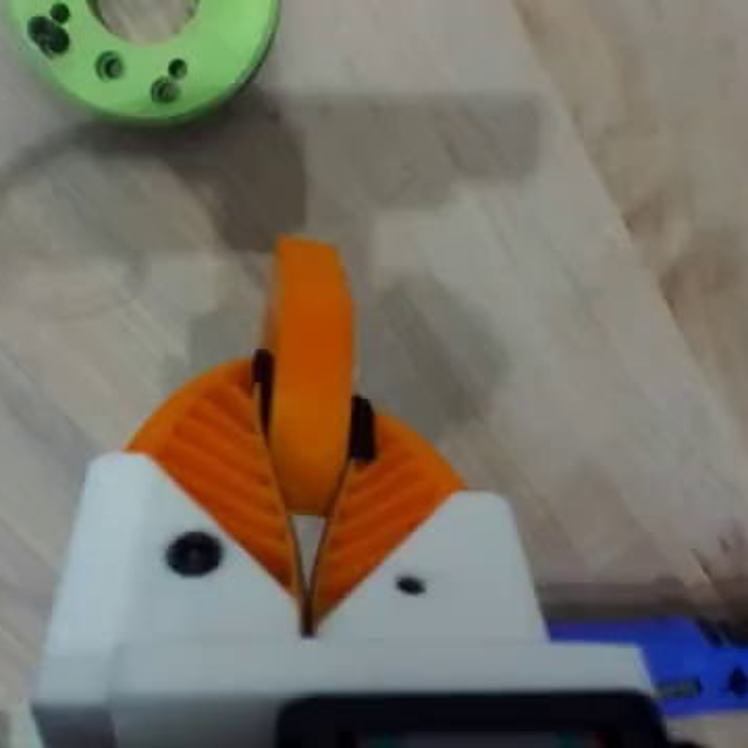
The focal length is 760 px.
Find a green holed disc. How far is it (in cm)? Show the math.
Position in the image: (148, 84)
Edge pixels: (34, 62), (260, 62)
Apparent size = 260 - 34 = 226 px
Actual size ≈ 7.4 cm
Depth = focal length * actual size / apparent size = 760 * 7.4 / 226 = 24.9 cm
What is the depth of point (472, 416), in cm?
33.4
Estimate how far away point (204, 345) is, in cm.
30.7
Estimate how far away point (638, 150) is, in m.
0.304
